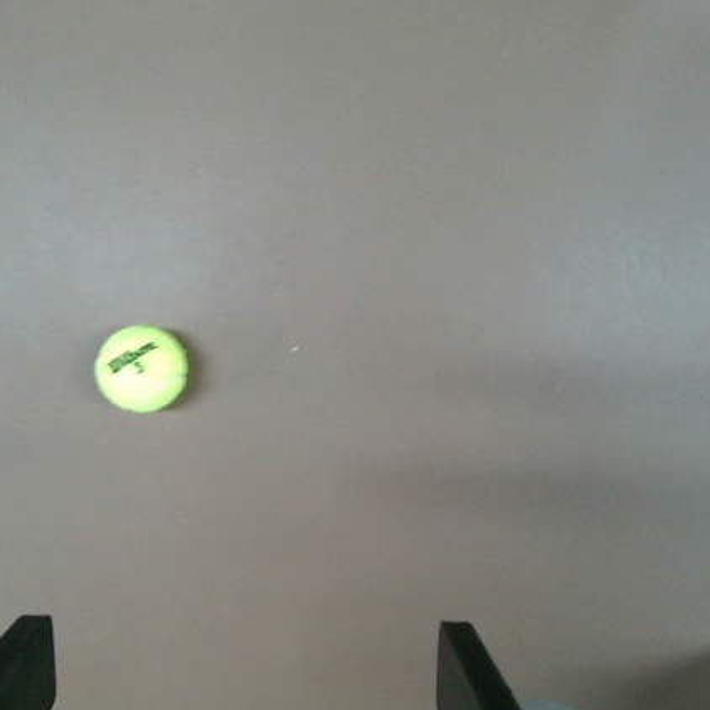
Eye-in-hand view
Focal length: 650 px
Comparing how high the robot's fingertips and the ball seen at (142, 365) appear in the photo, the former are lower.
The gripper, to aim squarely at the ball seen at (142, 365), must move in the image up.
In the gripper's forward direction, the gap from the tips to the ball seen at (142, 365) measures 33 cm.
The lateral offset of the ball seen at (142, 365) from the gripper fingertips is 10 cm to the left.
